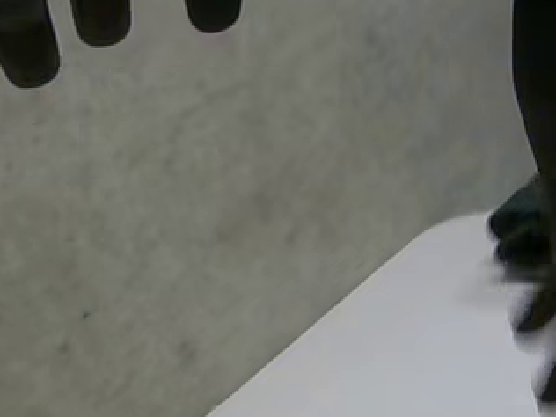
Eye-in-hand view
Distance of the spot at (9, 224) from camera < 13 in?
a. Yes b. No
b
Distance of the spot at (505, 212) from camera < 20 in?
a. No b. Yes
a
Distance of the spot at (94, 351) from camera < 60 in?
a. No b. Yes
b
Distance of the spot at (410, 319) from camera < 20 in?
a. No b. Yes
a
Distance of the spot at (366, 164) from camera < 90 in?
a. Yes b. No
a
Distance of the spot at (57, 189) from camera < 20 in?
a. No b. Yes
a
